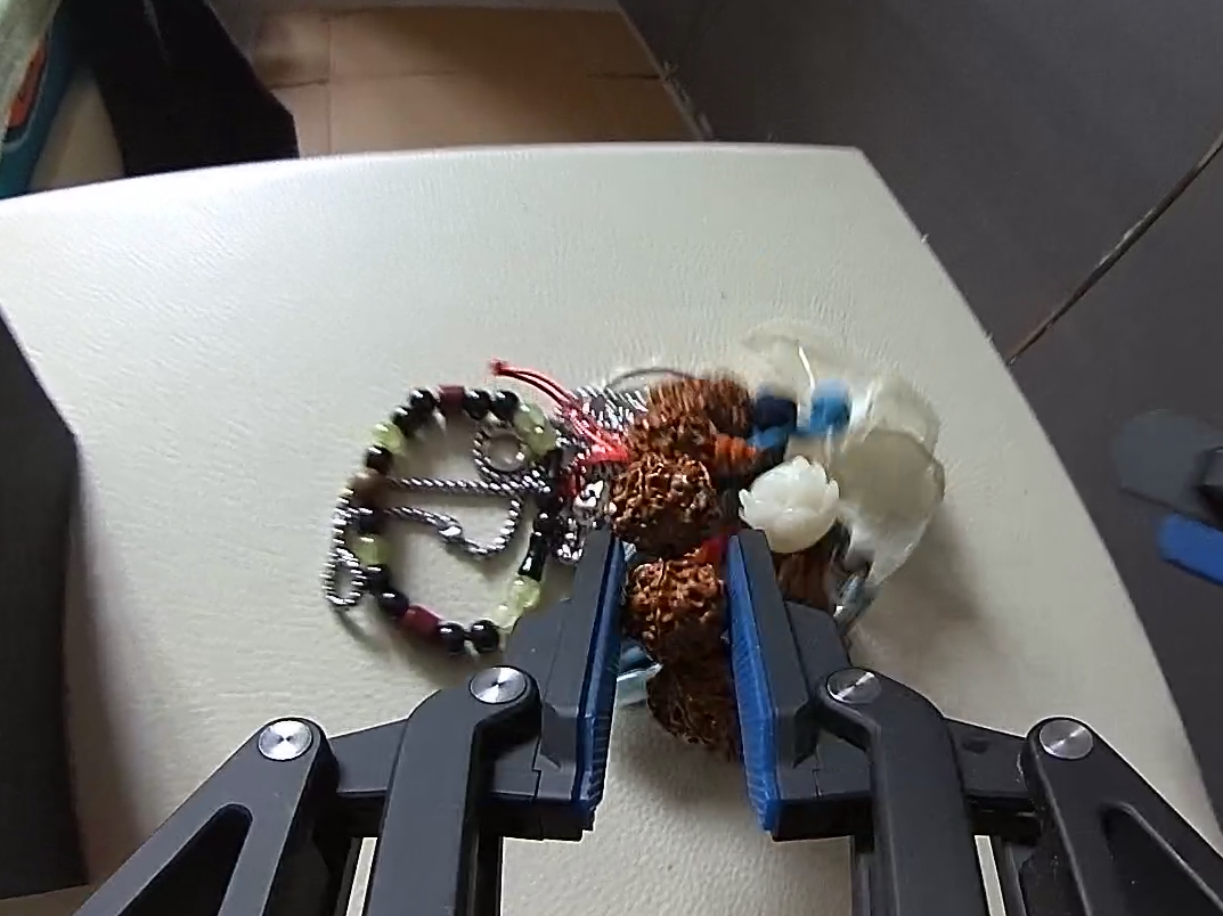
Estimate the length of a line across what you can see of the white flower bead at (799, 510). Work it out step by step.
Physical size ≈ 1.6 cm
Opposite edges: (764, 474), (823, 535)
Size in pixels = sqrt((823 - 764)^2 + (535 - 474)^2) = 85 px
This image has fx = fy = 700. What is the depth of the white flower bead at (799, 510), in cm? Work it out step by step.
Distance = focal length * physical size / size in pixels = 700 * 1.6 / 85 = 13.2 cm
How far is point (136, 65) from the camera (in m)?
0.44
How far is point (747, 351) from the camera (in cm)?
22.2
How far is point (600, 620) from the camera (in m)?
0.10
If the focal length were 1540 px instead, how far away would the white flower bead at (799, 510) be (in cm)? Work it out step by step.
Distance = focal length * physical size / size in pixels = 1540 * 1.6 / 85 = 29.0 cm
